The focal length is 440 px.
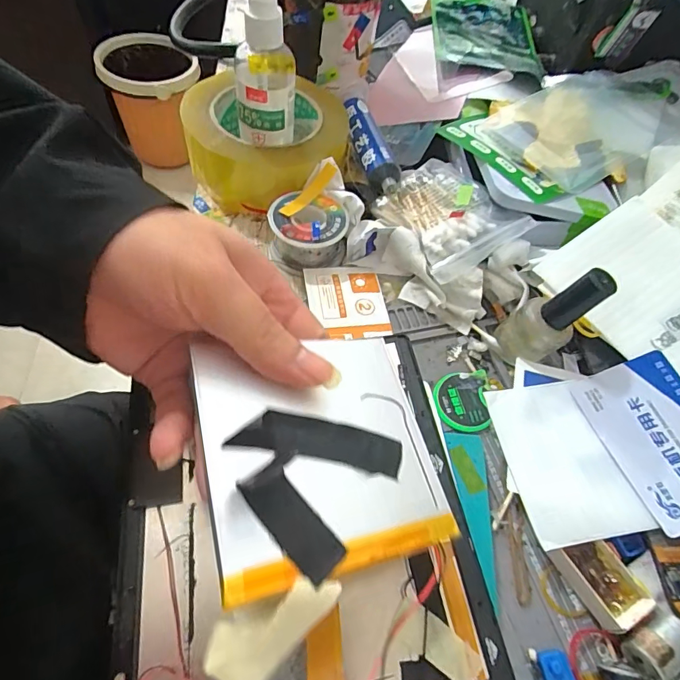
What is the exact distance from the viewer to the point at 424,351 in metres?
0.283

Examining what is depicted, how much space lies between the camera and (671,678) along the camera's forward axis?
0.609 ft

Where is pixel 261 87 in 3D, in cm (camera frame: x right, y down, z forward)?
(-5.0, -16.1, 28.2)

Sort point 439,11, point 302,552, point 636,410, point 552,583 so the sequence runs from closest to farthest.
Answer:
point 302,552 < point 552,583 < point 636,410 < point 439,11

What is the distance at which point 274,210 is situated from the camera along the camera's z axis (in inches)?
11.78

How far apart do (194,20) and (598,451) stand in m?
0.643

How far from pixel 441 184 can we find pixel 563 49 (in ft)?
0.740

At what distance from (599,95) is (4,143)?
402 mm

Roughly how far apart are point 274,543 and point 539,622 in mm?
146

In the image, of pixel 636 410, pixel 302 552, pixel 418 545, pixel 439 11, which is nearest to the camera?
pixel 302 552

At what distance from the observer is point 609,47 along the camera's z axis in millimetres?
368

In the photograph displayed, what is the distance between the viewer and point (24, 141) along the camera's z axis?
0.161m

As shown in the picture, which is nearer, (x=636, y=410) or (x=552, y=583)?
(x=552, y=583)

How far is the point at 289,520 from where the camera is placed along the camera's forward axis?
15.5cm

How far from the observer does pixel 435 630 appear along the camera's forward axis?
186 millimetres

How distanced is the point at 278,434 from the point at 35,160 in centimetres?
13.2

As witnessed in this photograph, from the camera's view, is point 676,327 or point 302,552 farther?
point 676,327

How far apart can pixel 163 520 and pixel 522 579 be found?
0.577 feet

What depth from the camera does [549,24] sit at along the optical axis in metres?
0.438

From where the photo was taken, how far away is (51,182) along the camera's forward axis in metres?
0.158

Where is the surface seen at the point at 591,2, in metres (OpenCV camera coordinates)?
(0.212, -0.284, 0.373)

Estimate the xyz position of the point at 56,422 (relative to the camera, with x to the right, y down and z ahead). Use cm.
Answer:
(-29.2, 8.5, 45.6)

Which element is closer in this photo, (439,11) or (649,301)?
(649,301)
